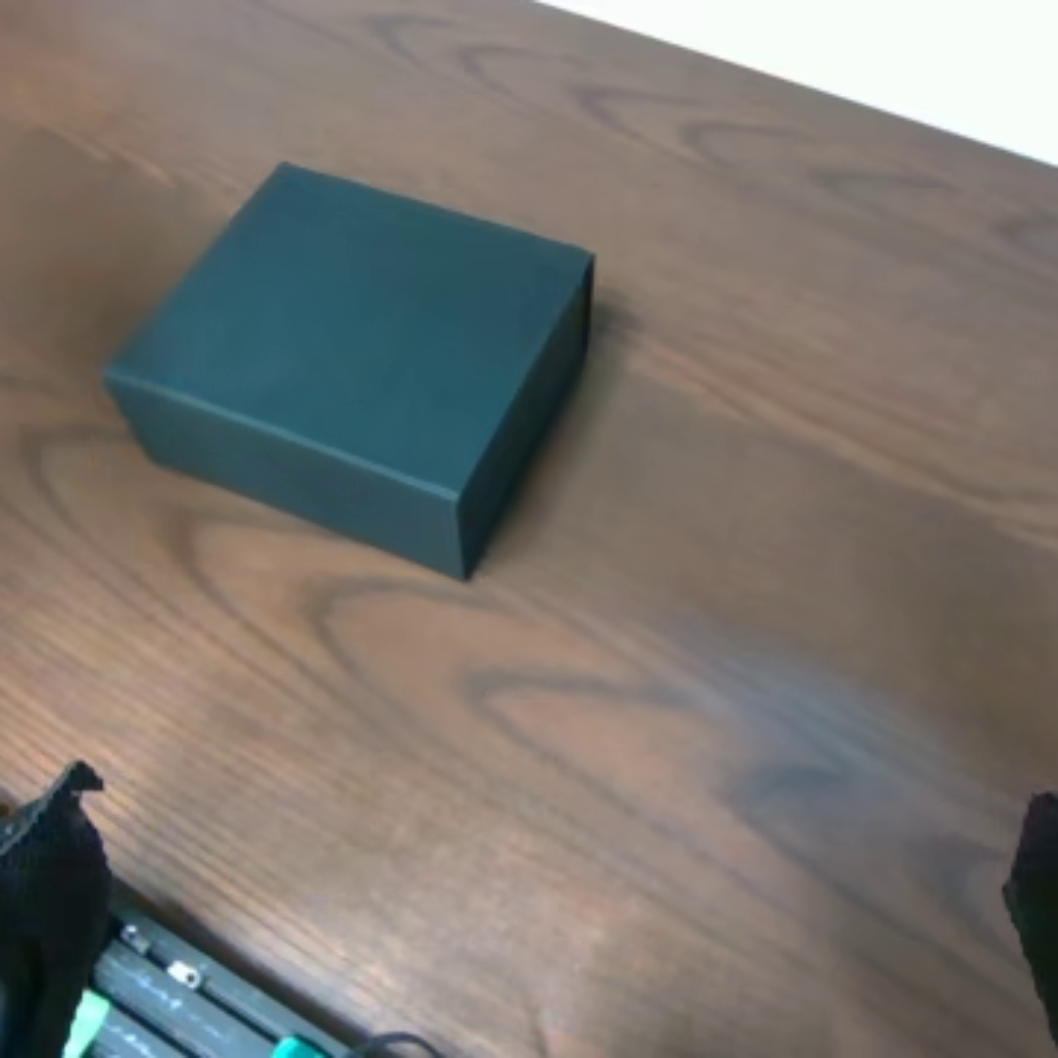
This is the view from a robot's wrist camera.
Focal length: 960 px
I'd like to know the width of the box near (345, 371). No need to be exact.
21cm.
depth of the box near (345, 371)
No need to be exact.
48cm.
